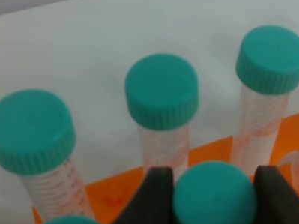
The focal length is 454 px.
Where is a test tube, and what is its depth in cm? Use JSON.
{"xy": [213, 209], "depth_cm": 10.1}
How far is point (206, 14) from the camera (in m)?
0.38
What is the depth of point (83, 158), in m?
0.28
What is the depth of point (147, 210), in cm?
9.1
